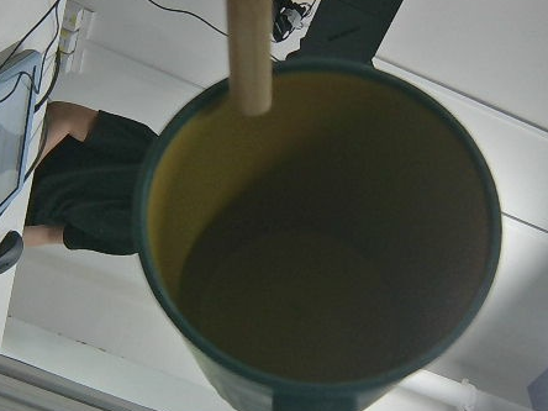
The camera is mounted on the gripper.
What's the camera's distance to the surface at (463, 83) (millimetres)? A rough figure will do.
=> 2356 millimetres
How far is the surface at (242, 75) to the surface at (532, 48) (millimetres)? A rough figure will do.
=> 2433 millimetres
Estimate the extra distance from the camera to the surface at (532, 48) compared with the surface at (242, 75). Report lengths in millimetres. A rough figure will do.
=> 2130 millimetres
What's the camera's distance to the surface at (314, 73) (millimetres)? A rough figure will do.
=> 135 millimetres
Report the depth value at the surface at (268, 388). Report lengths in millimetres. A rough figure will do.
=> 103 millimetres
How far is the surface at (423, 119) from where the picture was taken (millimetres)? A rough figure will do.
=> 132 millimetres
